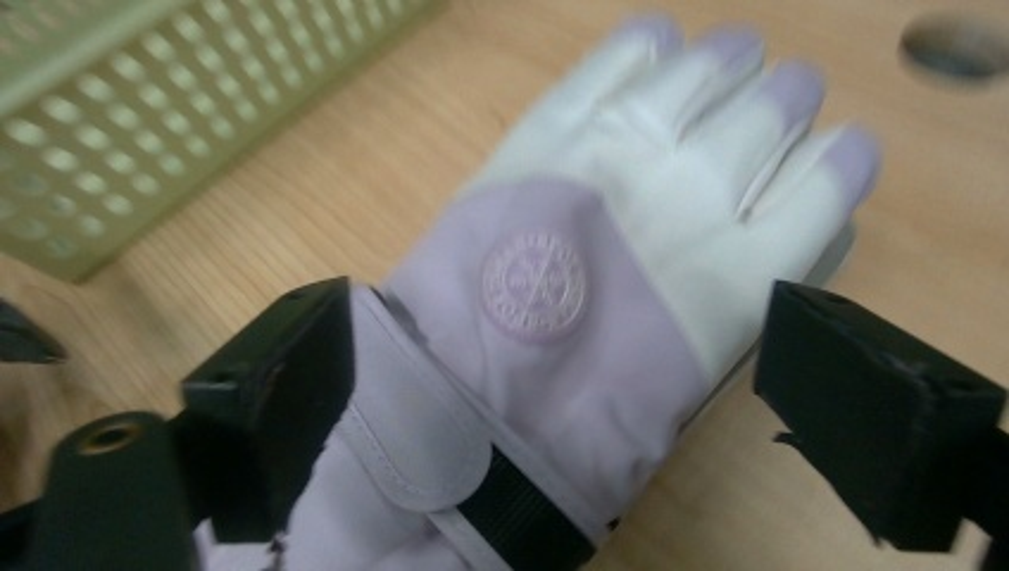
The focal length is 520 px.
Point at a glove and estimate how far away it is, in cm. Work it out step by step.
Position in the image: (555, 329)
Opposite edges: (434, 227), (685, 420)
Size in the image = sqrt((685 - 434)^2 + (420 - 227)^2) = 317 px
Actual size ≈ 8.7 cm
Depth = focal length * actual size / size in the image = 520 * 8.7 / 317 = 14.3 cm
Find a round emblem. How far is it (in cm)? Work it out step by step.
Position in the image: (534, 267)
Opposite edges: (535, 234), (535, 339)
Size in the image = 339 - 234 = 105 px
Actual size ≈ 2.7 cm
Depth = focal length * actual size / size in the image = 520 * 2.7 / 105 = 13.4 cm
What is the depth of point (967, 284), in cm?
19.5
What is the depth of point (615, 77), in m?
0.173
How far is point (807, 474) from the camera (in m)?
0.170
